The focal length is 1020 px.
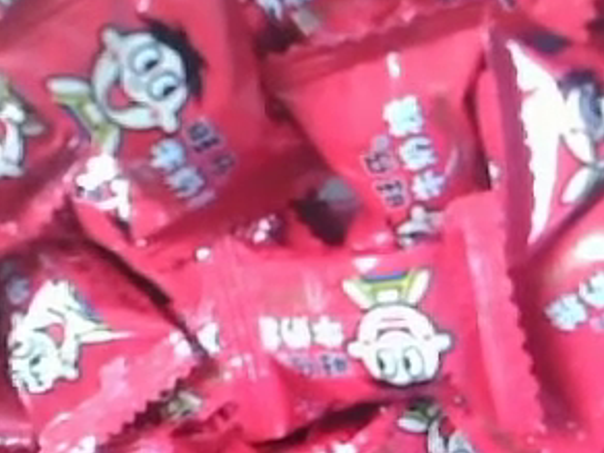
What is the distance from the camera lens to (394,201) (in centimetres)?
13.3

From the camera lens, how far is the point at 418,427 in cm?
14.0

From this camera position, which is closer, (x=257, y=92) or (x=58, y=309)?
(x=257, y=92)

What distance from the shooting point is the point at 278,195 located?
0.449 feet

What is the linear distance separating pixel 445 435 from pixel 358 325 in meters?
0.028

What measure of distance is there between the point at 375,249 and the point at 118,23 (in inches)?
1.61

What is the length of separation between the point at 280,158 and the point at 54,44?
3.2 centimetres

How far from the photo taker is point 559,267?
12.3 centimetres

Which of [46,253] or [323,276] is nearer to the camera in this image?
[323,276]

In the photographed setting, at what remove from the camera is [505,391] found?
0.394ft

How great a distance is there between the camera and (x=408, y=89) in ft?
0.411

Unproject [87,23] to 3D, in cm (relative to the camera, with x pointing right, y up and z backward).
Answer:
(-2.4, 2.2, -11.5)

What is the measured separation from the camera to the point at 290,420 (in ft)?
0.449

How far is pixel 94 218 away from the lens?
143mm

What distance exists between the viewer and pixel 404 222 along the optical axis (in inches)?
5.29

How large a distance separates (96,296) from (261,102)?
0.040 m

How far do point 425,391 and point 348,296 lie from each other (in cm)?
1.6

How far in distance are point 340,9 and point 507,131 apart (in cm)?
2.6

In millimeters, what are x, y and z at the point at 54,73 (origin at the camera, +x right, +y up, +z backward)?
(-27, 17, -115)

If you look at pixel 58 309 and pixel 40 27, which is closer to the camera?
pixel 40 27

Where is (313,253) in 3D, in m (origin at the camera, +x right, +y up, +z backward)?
(0.001, -0.003, -0.131)
